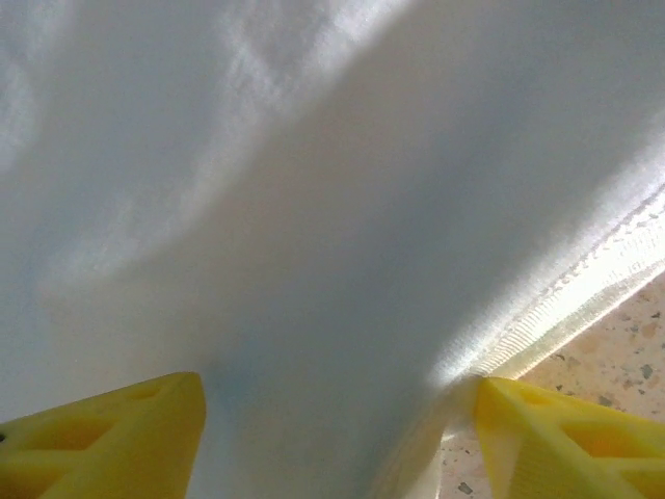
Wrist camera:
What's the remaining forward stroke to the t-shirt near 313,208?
0.7 inches.

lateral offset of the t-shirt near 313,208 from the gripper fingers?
0.2 inches to the left.

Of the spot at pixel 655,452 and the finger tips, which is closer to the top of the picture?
The finger tips.

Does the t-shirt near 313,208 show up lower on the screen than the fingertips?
No.

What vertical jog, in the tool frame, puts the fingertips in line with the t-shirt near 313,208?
1.5 inches up.

